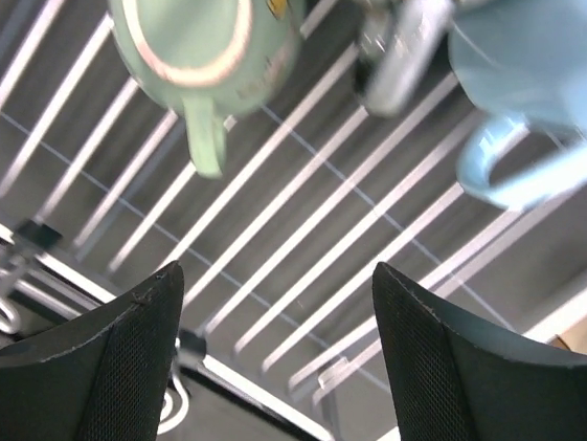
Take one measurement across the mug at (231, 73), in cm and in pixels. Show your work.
Actual span ≈ 6.1 cm
Edge pixels: (131, 73), (289, 73)
Apparent span = 289 - 131 = 158 px
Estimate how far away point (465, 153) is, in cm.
20.1
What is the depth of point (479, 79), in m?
0.179
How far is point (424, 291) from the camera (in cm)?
11.5
